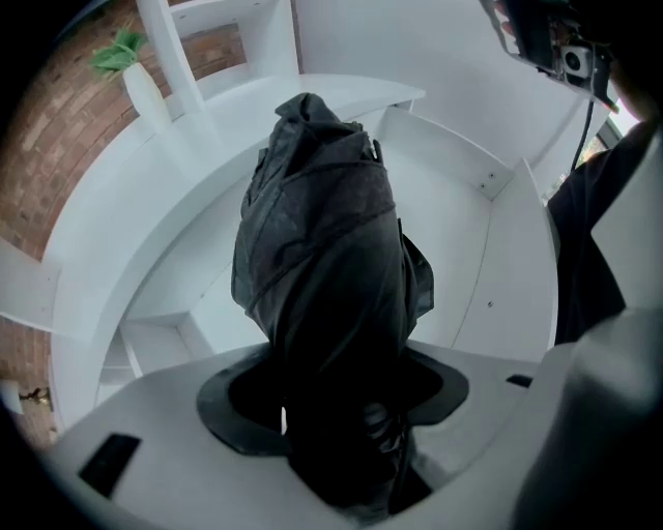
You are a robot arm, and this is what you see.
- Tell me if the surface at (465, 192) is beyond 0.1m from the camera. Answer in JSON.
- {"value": true}
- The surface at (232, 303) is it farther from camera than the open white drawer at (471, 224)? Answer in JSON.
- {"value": false}
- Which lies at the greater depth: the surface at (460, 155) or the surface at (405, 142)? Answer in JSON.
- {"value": "surface at (405, 142)"}
